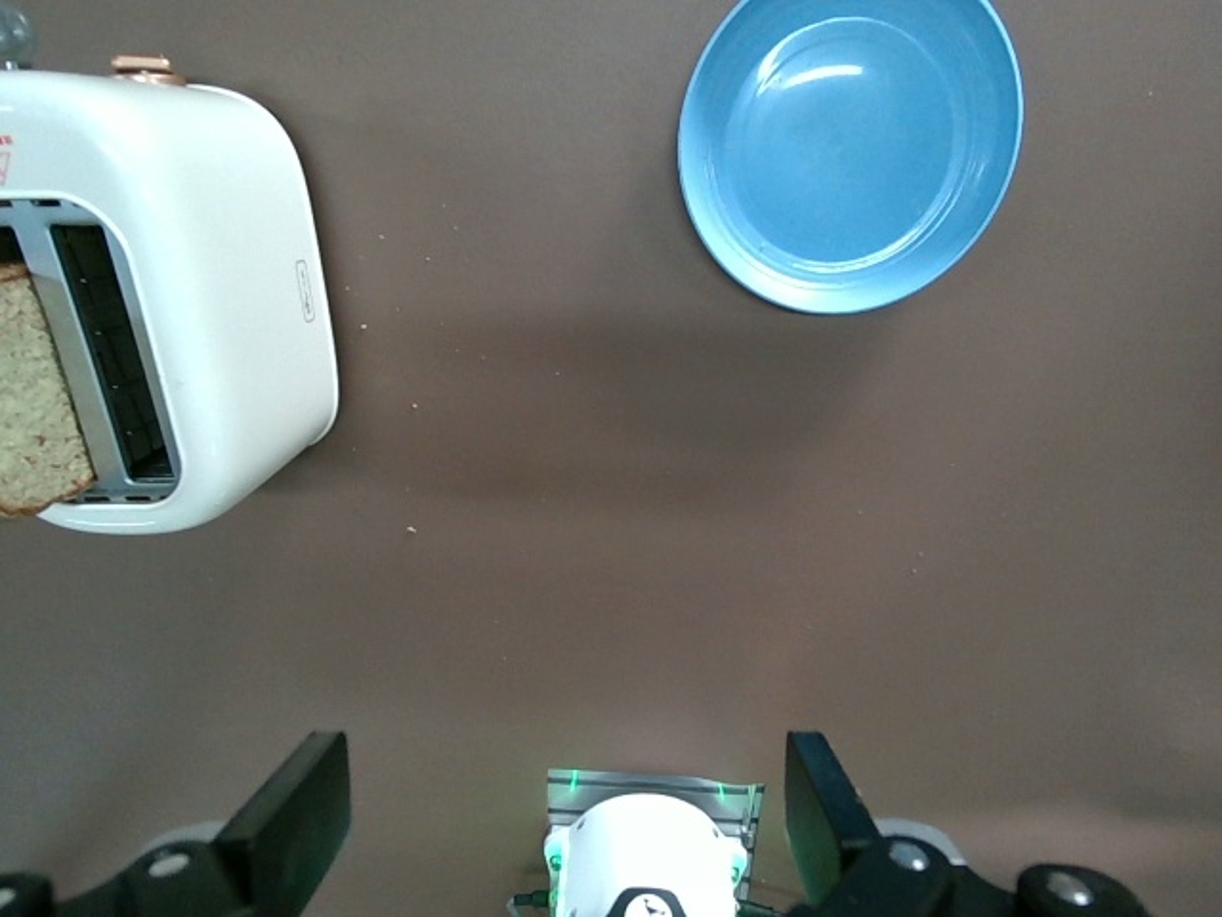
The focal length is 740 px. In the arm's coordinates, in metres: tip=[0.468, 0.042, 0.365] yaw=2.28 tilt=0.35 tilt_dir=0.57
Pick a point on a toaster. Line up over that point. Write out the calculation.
Toaster: at (159, 218)
Where the gripper would land: (627, 325)
Gap right in the image ~ -0.207 m
Gap up in the image ~ 0.091 m
Image right, in the arm's axes = (cos(yaw), sin(yaw)) = (cos(2.28), sin(2.28)) = (-0.651, 0.759)
Image up, in the arm's axes = (-sin(yaw), cos(yaw)) = (-0.759, -0.651)
Move = gap right * image right + gap up * image up = -0.207 * (-0.651, 0.759) + 0.091 * (-0.759, -0.651) = (0.066, -0.216) m
Target = tip + move = (0.468, 0.042) + (0.066, -0.216) = (0.534, -0.174) m
Distance to move = sqrt(0.066**2 + (-0.216)**2) = 0.226 m
Already lined up (within 0.02 m)? 0.226 >= 0.02, so no
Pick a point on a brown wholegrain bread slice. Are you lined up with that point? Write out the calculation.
Brown wholegrain bread slice: at (44, 457)
Where the gripper would land: (627, 325)
Gap right in the image ~ -0.274 m
Gap up in the image ~ -0.015 m
Image right, in the arm's axes = (cos(yaw), sin(yaw)) = (cos(2.28), sin(2.28)) = (-0.651, 0.759)
Image up, in the arm's axes = (-sin(yaw), cos(yaw)) = (-0.759, -0.651)
Move = gap right * image right + gap up * image up = -0.274 * (-0.651, 0.759) + (-0.015) * (-0.759, -0.651) = (0.190, -0.198) m
Target = tip + move = (0.468, 0.042) + (0.190, -0.198) = (0.658, -0.156) m
Distance to move = sqrt(0.190**2 + (-0.198)**2) = 0.274 m
Lined up (within 0.02 m)? 0.274 >= 0.02, so no
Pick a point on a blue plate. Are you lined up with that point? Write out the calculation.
Blue plate: at (850, 128)
Where the gripper would land: (627, 325)
Gap right in the image ~ 0.137 m
Gap up in the image ~ 0.121 m
Image right, in the arm's axes = (cos(yaw), sin(yaw)) = (cos(2.28), sin(2.28)) = (-0.651, 0.759)
Image up, in the arm's axes = (-sin(yaw), cos(yaw)) = (-0.759, -0.651)
Move = gap right * image right + gap up * image up = 0.137 * (-0.651, 0.759) + 0.121 * (-0.759, -0.651) = (-0.181, 0.025) m
Target = tip + move = (0.468, 0.042) + (-0.181, 0.025) = (0.287, 0.067) m
Distance to move = sqrt((-0.181)**2 + 0.025**2) = 0.183 m
Lined up (within 0.02 m)? 0.183 >= 0.02, so no
